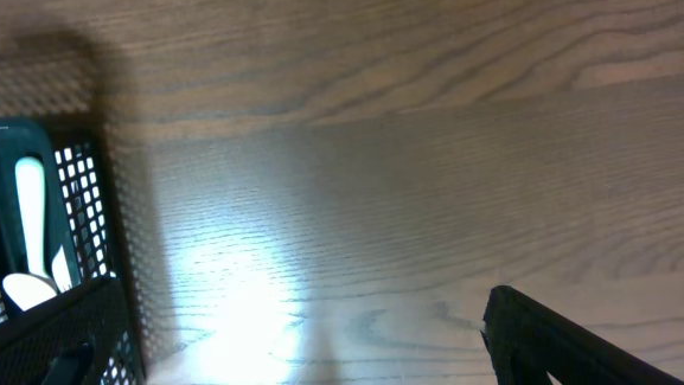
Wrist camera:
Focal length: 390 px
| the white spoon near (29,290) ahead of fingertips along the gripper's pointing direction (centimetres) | 18.8 |
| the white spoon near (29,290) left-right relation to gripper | left |
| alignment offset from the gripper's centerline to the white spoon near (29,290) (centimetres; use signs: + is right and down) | (-24.1, 16.5) |
